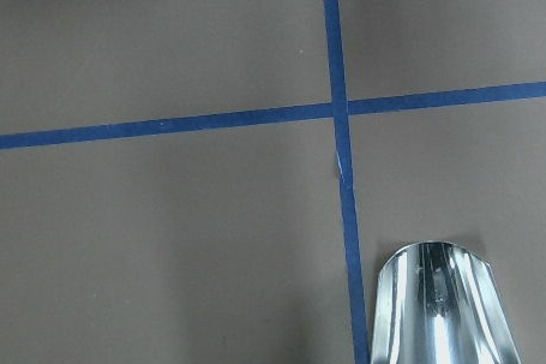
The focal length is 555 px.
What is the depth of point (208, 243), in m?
0.38
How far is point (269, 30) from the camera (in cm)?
37.8
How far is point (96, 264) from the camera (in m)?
0.38
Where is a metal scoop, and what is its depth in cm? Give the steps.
Position in the image: (444, 359)
Edge pixels: (371, 341), (514, 341)
Span in the image = 514 - 371 = 143 px
Real span ≈ 9.0 cm
Depth = focal length × real span / span in the image = 555 × 9.0 / 143 = 34.9 cm
